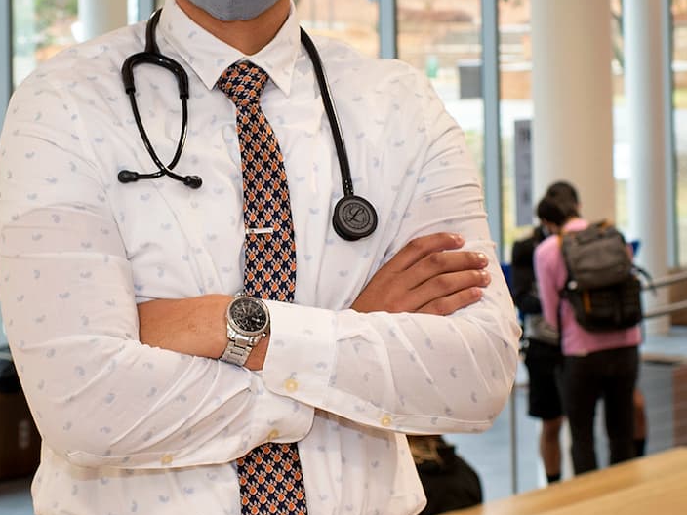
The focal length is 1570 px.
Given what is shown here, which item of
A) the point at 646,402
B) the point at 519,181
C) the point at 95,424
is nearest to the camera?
the point at 95,424

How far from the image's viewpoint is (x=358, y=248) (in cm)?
195

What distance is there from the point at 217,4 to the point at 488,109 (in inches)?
505

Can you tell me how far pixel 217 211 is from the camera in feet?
6.15

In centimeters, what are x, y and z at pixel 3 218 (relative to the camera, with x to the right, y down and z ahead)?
(-40, -5, 184)

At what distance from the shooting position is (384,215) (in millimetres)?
1988

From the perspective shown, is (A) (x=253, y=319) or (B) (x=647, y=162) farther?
(B) (x=647, y=162)

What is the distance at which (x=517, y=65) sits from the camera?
580 inches

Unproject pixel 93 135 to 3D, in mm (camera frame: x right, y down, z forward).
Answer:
(-295, -144, 1850)

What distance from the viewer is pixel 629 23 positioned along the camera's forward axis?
15044 millimetres

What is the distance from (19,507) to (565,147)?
4.48 m

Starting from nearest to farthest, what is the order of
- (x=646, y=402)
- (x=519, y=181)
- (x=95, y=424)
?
1. (x=95, y=424)
2. (x=646, y=402)
3. (x=519, y=181)

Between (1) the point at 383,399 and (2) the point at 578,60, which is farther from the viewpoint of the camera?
(2) the point at 578,60

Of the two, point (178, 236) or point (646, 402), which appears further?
point (646, 402)

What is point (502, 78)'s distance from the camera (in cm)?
1463

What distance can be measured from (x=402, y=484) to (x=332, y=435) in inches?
4.6

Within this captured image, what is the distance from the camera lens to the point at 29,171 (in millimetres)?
1818

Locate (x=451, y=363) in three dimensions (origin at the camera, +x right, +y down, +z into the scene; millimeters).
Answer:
(131, 128, 1908)

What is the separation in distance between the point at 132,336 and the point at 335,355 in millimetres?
235

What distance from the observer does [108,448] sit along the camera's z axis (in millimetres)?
1781

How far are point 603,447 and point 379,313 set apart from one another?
291 inches

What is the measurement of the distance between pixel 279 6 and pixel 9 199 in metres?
0.44

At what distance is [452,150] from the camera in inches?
80.3
